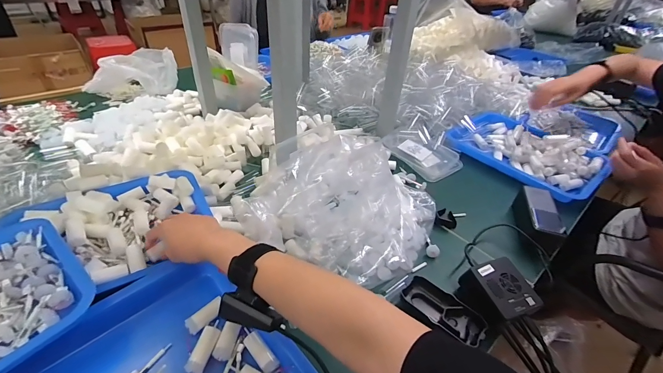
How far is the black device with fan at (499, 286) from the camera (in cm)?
43.9
